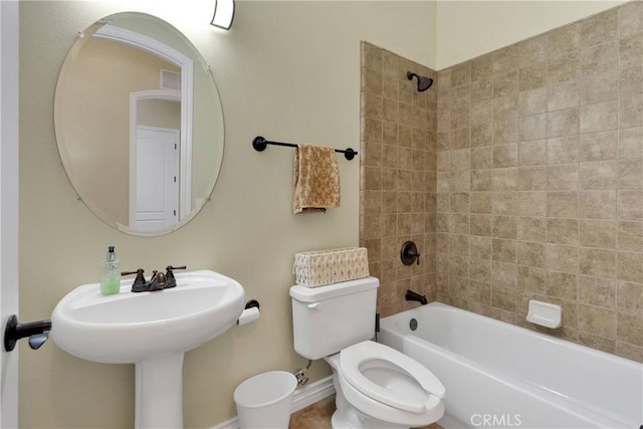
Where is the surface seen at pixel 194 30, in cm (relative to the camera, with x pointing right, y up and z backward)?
(-56, 81, -140)

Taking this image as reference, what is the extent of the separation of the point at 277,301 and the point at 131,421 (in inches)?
30.5

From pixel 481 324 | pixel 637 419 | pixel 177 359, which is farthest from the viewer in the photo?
pixel 481 324

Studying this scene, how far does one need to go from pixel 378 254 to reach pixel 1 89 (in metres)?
1.86

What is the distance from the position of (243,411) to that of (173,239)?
83cm

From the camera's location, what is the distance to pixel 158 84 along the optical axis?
135 centimetres

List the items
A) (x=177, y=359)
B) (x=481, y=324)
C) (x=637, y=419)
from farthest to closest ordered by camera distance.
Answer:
1. (x=481, y=324)
2. (x=637, y=419)
3. (x=177, y=359)

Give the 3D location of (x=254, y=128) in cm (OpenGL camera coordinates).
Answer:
(-33, 43, -158)

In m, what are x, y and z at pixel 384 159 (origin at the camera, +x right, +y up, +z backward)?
(0.41, 0.36, -2.09)

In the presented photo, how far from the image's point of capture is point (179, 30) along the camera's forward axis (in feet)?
4.47

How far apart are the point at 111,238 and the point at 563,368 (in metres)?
2.28

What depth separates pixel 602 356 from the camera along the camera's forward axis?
1586mm

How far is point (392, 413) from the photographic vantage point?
1.28 meters

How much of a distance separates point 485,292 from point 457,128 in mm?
1176

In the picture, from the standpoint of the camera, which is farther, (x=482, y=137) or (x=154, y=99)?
(x=482, y=137)

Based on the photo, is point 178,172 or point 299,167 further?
point 299,167

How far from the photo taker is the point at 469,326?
212 cm

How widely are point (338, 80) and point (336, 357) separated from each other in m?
1.57

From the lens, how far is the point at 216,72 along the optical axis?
1.46 meters

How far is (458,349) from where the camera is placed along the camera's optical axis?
214cm

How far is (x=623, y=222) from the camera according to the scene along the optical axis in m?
1.59

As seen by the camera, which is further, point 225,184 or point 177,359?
point 225,184

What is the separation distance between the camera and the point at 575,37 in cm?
175
